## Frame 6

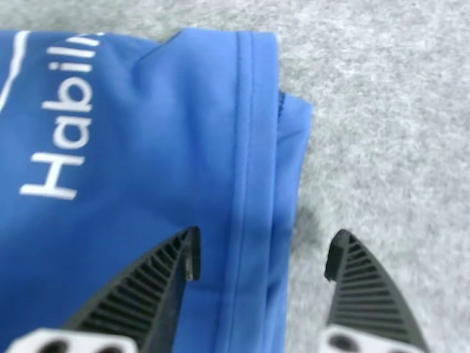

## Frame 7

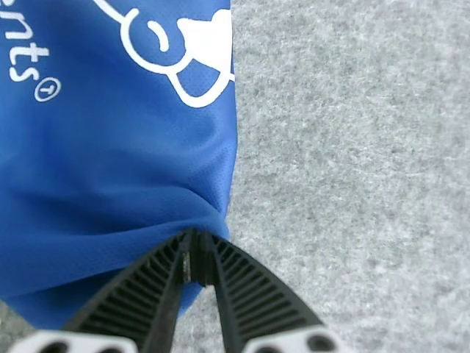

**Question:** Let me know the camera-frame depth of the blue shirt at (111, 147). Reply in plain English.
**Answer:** Roughly 5.1 in from the viewpoint.

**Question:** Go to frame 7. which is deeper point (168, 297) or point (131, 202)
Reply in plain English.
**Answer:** The farther one is point (131, 202).

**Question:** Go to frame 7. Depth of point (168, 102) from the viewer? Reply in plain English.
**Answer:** About 5.1 in.

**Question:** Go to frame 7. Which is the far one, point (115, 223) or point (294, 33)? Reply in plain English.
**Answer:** That would be point (294, 33).

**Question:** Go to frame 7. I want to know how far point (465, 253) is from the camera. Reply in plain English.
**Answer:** 5.8 in from the camera.

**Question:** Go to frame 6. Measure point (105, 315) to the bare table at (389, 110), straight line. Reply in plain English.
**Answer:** roughly 5.3 in

